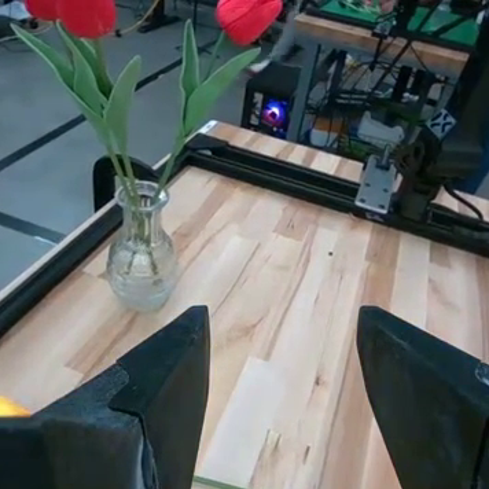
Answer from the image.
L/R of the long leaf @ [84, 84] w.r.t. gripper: left
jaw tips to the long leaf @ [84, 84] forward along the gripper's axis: 0.246 m
